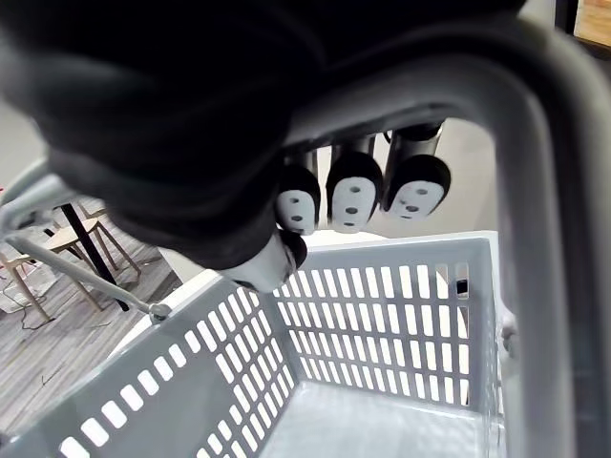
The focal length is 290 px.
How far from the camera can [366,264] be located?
259 millimetres

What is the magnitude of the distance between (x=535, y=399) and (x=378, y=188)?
0.221 ft

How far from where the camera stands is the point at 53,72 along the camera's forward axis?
0.043m

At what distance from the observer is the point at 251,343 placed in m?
0.296

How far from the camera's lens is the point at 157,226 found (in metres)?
0.068

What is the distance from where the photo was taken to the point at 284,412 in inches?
12.92

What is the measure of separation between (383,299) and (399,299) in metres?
0.014

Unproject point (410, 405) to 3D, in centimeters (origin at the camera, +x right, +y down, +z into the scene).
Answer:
(11.4, 16.9, 29.4)

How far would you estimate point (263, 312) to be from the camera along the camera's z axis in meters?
0.313

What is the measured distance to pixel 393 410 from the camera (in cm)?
29.3

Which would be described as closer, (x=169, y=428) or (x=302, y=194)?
(x=302, y=194)

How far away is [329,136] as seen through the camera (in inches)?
2.47

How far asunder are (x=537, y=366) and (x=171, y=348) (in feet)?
0.834

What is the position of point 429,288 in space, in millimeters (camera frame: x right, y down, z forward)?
(111, 41, 243)

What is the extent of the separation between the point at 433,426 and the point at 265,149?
1.035 feet

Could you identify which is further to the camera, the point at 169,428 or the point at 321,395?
the point at 321,395

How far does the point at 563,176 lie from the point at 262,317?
0.295 metres

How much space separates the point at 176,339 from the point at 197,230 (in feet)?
0.703

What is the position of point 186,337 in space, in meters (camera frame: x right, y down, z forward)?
(-0.098, 0.086, 0.254)

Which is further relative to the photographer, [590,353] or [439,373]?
[439,373]

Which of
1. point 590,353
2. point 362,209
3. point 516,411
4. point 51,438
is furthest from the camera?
point 51,438

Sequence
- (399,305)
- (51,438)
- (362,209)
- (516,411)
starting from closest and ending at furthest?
(516,411), (362,209), (51,438), (399,305)

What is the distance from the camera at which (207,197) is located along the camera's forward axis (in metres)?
0.062
